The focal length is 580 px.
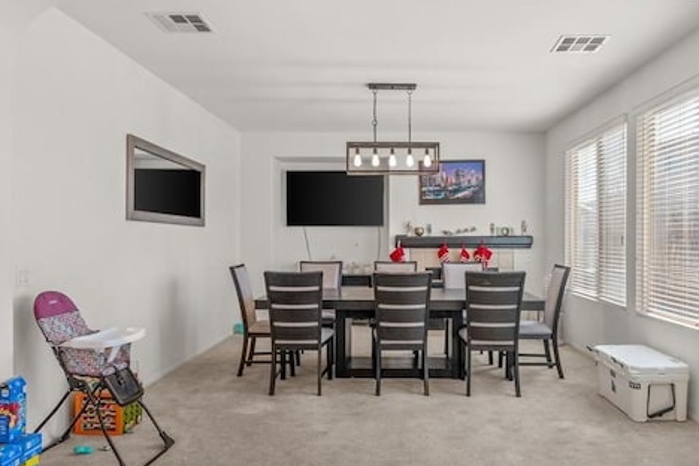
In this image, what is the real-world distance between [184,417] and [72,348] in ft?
3.67

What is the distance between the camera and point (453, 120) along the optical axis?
6770 mm

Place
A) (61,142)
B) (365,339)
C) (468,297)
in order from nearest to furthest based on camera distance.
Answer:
(61,142), (468,297), (365,339)

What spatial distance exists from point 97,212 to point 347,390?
2252 mm

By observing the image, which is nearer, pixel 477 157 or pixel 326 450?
pixel 326 450

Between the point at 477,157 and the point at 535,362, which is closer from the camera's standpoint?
the point at 535,362

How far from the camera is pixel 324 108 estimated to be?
6.25 meters

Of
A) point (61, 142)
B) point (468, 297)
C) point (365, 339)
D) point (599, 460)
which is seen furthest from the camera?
point (365, 339)

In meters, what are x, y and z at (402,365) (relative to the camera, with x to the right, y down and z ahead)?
(0.48, 1.19, 5.23)

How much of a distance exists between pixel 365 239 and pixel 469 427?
15.9ft

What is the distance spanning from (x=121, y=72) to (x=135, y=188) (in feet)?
2.88

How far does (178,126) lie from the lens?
5.64m

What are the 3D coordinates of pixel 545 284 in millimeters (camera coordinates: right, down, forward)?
(2585, 678, 7520)

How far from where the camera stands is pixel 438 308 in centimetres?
460

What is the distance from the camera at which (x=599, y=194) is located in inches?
222

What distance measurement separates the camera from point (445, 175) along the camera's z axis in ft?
24.9

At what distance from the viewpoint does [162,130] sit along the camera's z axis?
5261 mm

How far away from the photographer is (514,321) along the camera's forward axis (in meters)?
4.41

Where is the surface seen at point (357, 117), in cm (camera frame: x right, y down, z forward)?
(10, -132, 666)

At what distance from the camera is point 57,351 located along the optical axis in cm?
320

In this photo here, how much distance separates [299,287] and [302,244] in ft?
13.2

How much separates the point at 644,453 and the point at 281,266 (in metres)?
5.93

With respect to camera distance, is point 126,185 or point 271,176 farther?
point 271,176
